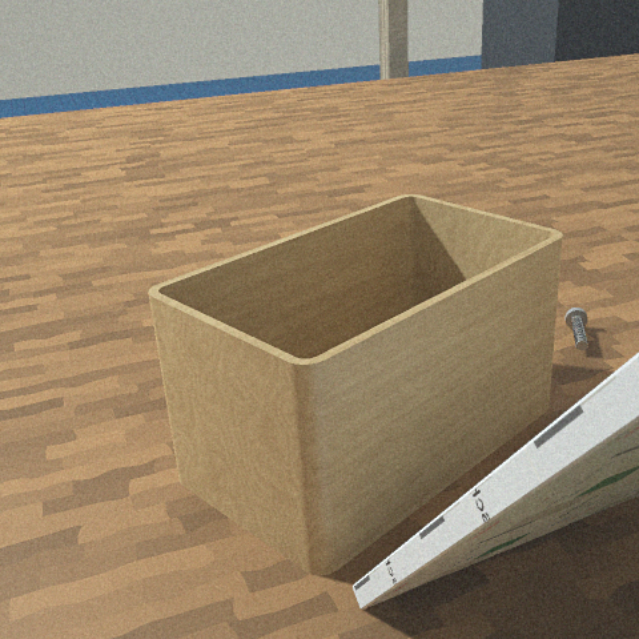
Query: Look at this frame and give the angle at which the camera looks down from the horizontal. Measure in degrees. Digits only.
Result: 26
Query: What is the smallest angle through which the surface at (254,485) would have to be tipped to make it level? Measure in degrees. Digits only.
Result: 90
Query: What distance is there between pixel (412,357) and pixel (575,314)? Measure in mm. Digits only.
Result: 149
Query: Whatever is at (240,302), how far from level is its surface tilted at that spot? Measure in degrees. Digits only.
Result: 90
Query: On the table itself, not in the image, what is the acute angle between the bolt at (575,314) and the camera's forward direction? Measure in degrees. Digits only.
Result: 13
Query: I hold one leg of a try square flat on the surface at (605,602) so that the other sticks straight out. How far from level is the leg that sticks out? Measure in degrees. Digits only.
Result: 90
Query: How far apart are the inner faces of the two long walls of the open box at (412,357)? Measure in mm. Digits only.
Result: 66
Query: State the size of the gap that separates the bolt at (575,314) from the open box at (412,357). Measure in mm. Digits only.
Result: 37
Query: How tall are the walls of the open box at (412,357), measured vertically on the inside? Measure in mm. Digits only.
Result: 65
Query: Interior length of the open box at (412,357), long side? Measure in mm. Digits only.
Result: 115
